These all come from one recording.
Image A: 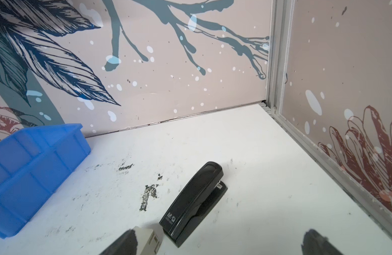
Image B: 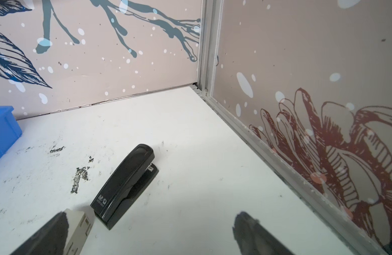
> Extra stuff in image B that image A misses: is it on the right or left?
Right
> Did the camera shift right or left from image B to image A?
Left
